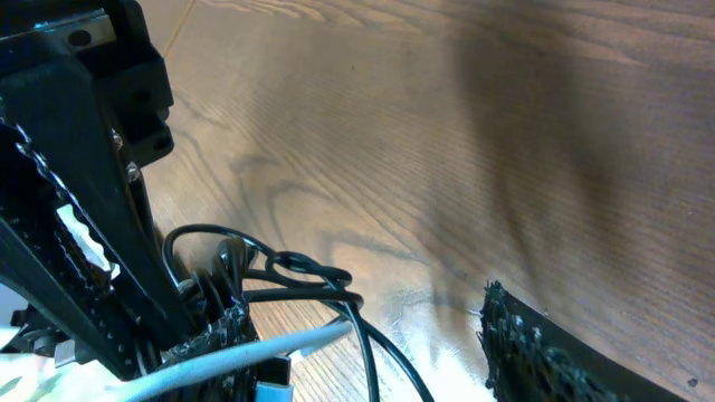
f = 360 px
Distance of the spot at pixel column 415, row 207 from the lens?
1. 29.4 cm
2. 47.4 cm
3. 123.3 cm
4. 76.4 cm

1

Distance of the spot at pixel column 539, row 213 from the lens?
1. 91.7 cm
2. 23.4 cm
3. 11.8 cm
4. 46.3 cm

2

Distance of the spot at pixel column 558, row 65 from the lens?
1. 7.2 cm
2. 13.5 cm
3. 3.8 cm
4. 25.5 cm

4

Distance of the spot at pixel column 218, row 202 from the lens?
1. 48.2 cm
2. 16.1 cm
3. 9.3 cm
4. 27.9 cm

1

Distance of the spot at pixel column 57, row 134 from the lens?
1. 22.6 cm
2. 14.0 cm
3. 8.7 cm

3

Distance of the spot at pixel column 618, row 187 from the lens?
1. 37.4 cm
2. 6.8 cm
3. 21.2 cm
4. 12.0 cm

3

